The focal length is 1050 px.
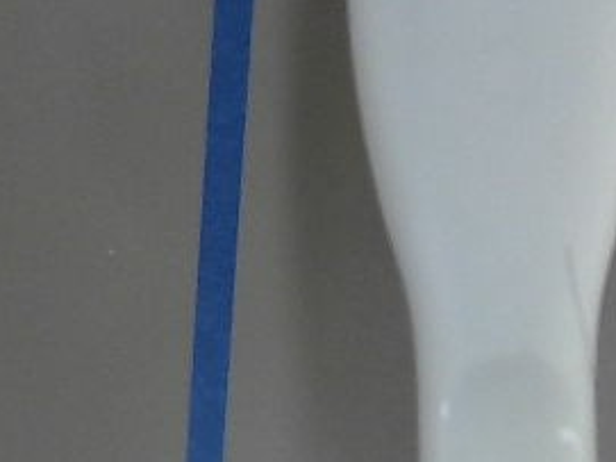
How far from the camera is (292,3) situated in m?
0.266

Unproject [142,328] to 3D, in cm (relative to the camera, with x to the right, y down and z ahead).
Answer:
(-4.4, 2.6, 28.4)

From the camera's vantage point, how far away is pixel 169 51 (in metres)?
0.272

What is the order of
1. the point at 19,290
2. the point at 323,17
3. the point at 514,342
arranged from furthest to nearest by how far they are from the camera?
the point at 19,290, the point at 323,17, the point at 514,342

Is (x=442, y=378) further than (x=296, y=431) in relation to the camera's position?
No

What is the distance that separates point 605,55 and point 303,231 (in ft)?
0.461

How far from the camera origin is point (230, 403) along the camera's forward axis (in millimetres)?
283

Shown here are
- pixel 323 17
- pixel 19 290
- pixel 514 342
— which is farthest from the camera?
pixel 19 290

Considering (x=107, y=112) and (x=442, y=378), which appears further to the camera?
(x=107, y=112)

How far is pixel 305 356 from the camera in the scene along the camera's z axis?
0.278 meters

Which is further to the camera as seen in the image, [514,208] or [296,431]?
[296,431]

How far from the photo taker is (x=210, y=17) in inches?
10.62

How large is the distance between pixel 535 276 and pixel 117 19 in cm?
16.7

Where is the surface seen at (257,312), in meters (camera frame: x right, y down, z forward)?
(-0.013, 0.022, 0.279)

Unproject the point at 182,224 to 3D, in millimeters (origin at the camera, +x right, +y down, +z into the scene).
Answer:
(-32, -2, 278)

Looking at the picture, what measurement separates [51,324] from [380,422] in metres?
0.091

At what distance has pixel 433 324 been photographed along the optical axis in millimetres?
141

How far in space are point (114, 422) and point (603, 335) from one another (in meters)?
0.133

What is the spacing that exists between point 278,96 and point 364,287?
2.11 inches

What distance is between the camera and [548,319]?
0.137 m

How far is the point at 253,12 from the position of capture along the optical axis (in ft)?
0.879

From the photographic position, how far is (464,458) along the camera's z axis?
0.136 m
